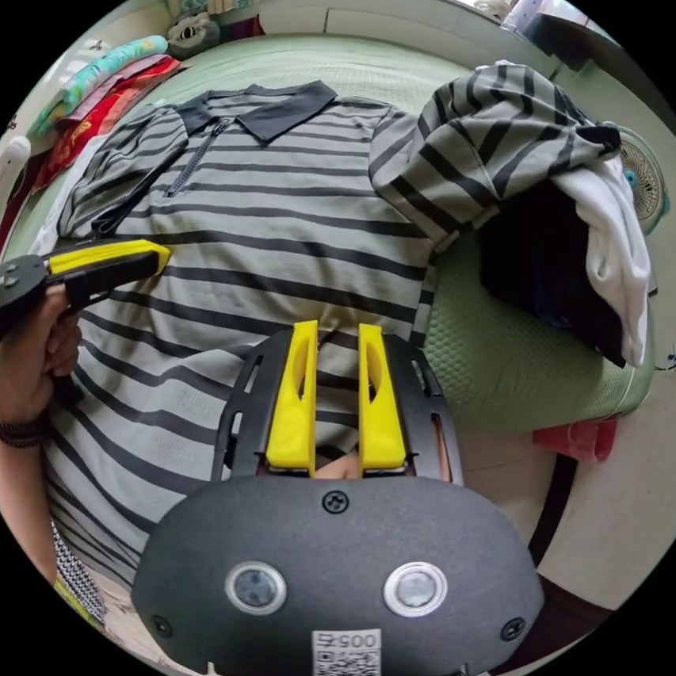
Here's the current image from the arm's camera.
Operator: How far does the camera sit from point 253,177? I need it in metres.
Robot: 0.174
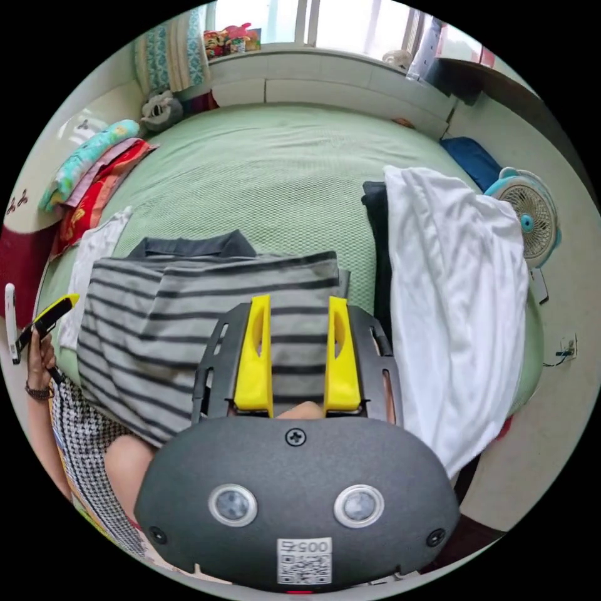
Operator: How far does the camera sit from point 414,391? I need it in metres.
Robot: 0.096
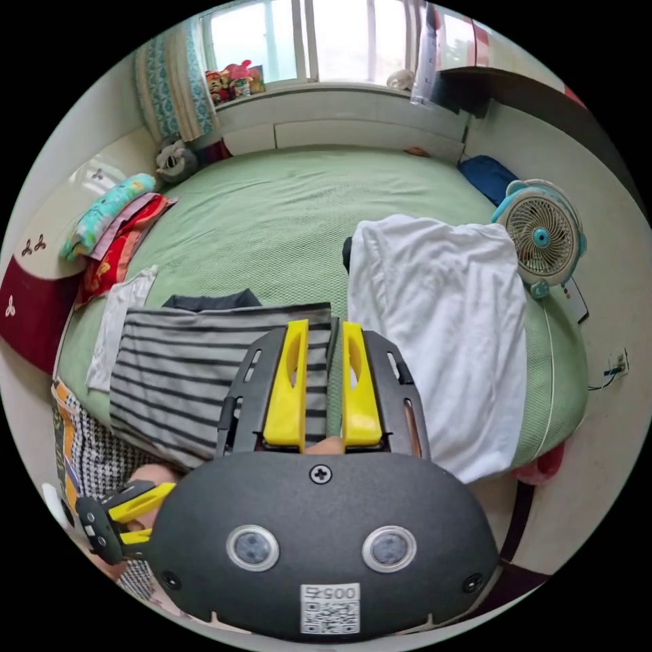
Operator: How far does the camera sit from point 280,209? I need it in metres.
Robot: 0.487
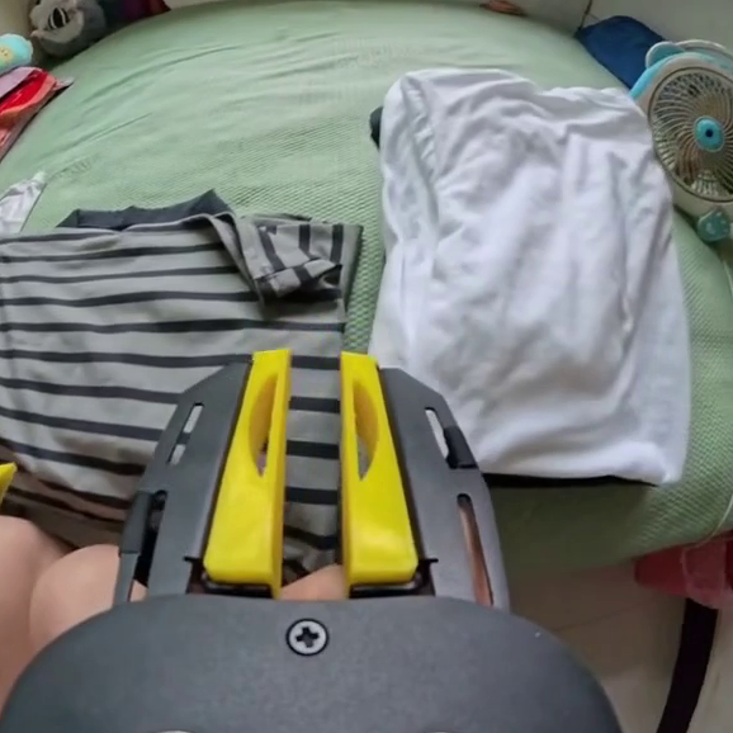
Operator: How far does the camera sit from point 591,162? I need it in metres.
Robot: 0.233
